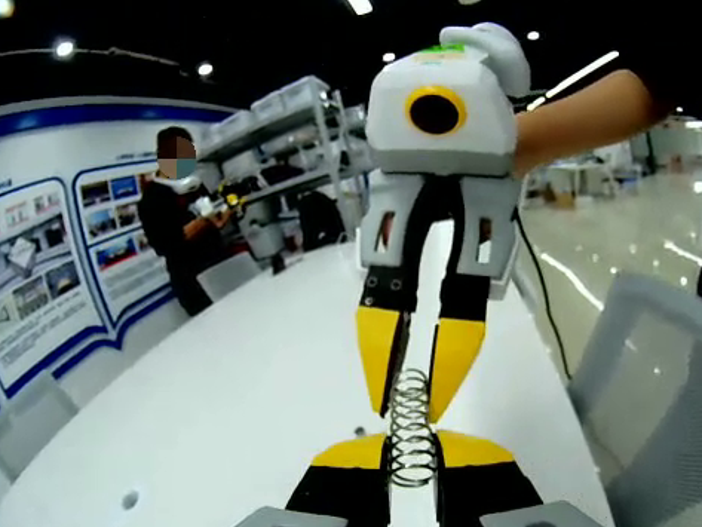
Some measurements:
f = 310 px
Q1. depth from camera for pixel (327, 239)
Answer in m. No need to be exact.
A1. approximately 2.31 metres

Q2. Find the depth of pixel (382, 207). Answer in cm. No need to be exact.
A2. approximately 17 centimetres

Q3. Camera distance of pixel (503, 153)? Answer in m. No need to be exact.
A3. approximately 0.14 metres

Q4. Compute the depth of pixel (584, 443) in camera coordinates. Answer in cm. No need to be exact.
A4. approximately 21 centimetres

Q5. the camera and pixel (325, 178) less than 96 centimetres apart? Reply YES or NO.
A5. NO

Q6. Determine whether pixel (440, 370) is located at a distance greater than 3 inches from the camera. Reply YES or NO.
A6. YES

